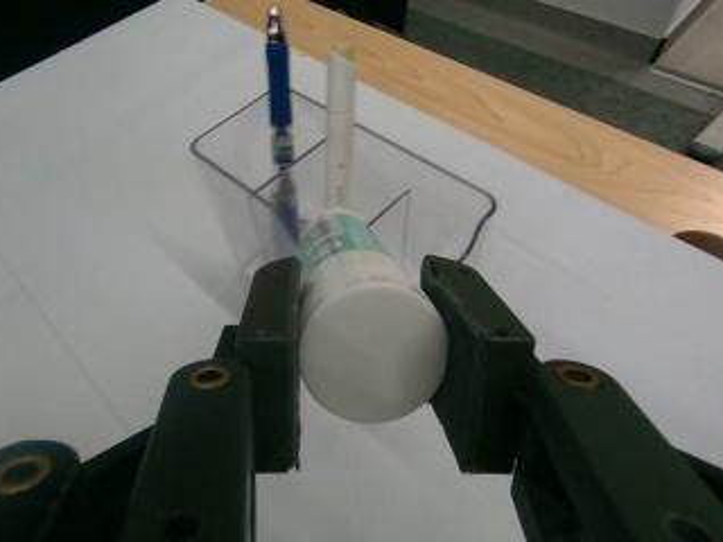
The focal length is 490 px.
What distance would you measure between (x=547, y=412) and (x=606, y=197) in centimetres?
33.4

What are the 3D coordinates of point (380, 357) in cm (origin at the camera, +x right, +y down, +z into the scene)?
(0.3, 1.5, 8.6)

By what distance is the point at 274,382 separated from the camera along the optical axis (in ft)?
0.24

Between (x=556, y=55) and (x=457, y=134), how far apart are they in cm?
140.5

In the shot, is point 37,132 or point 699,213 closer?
point 699,213

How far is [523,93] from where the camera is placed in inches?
17.03

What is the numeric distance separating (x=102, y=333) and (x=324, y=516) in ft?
0.54

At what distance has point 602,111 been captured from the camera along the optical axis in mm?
1395

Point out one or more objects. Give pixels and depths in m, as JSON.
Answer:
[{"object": "holder", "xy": [450, 197], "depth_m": 0.214}, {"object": "tube", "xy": [364, 328], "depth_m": 0.085}]

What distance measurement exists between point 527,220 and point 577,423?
0.911ft

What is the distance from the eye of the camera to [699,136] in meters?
1.26

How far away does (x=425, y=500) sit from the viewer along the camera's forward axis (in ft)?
0.74

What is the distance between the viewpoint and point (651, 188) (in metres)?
0.36

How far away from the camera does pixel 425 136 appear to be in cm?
37.2

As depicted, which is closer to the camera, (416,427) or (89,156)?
(416,427)

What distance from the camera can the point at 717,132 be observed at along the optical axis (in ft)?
4.15

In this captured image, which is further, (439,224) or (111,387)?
(111,387)

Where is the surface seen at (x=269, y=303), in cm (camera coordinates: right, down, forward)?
(-1.6, 0.6, 8.4)
